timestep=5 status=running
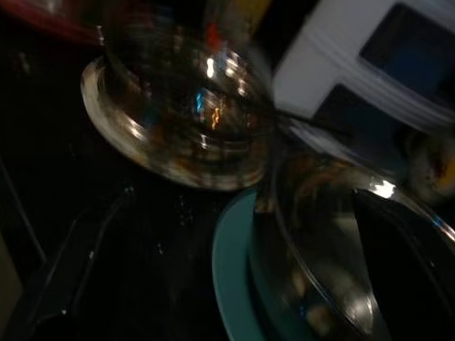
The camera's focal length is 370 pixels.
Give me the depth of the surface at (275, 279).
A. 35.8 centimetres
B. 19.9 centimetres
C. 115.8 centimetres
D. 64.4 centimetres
B
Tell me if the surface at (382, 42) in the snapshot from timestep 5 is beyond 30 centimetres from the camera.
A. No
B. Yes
B
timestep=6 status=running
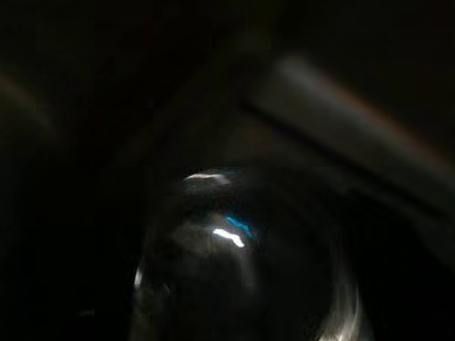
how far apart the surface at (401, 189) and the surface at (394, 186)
0.6 centimetres
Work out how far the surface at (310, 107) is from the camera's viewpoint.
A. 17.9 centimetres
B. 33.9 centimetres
B
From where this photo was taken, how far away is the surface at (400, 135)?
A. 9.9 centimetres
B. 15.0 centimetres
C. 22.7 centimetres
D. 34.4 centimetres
D
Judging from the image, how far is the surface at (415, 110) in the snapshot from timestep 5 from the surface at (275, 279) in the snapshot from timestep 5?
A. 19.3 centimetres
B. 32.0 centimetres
B
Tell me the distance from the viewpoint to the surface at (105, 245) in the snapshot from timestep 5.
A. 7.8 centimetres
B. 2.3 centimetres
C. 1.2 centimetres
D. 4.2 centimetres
A
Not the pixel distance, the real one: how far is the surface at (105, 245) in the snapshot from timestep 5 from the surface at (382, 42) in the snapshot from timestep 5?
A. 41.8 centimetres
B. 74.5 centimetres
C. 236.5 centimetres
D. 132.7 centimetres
A
